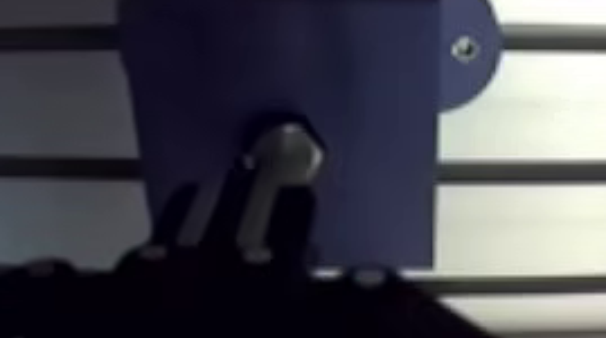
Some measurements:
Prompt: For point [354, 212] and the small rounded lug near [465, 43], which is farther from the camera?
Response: the small rounded lug near [465, 43]

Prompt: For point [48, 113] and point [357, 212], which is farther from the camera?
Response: point [48, 113]

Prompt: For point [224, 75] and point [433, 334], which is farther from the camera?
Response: point [224, 75]

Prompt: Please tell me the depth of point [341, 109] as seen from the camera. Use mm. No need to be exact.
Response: About 201 millimetres.

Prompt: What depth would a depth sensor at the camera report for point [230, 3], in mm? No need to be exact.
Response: Maybe 193 millimetres.

